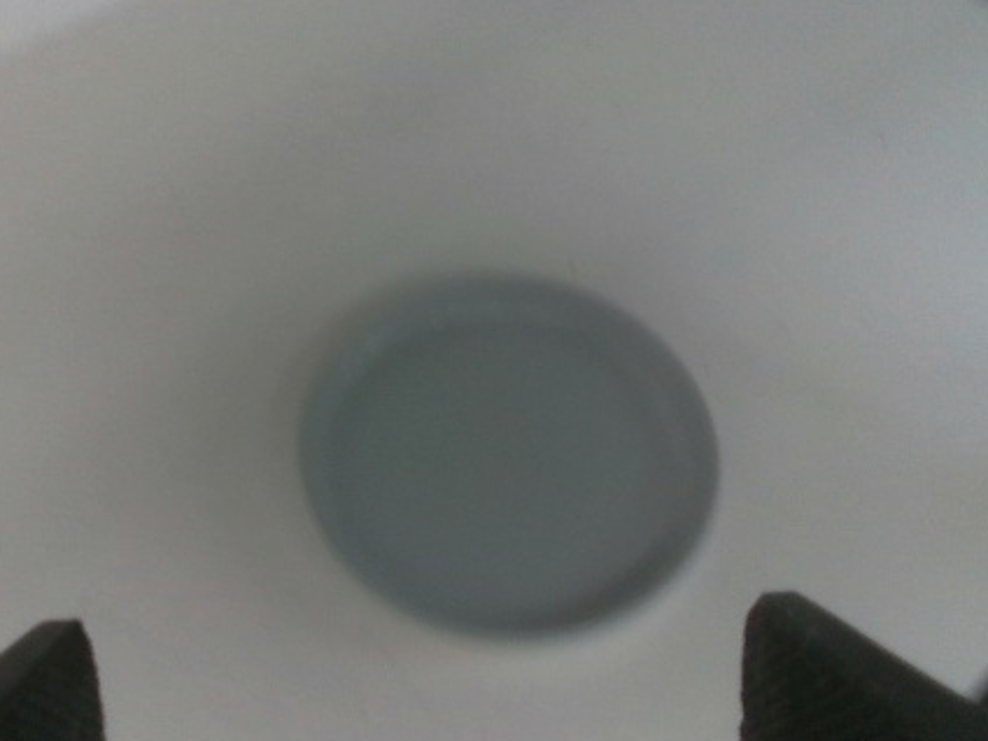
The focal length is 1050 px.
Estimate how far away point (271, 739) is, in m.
0.400
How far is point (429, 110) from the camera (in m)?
0.625
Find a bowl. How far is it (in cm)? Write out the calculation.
Pixel: (511, 450)
Edges: (301, 456), (716, 456)
Span in the image = 716 − 301 = 415 px
Physical span ≈ 18.1 cm
Distance from the camera = focal length × physical span / span in the image = 1050 × 18.1 / 415 = 45.8 cm
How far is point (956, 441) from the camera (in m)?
0.477
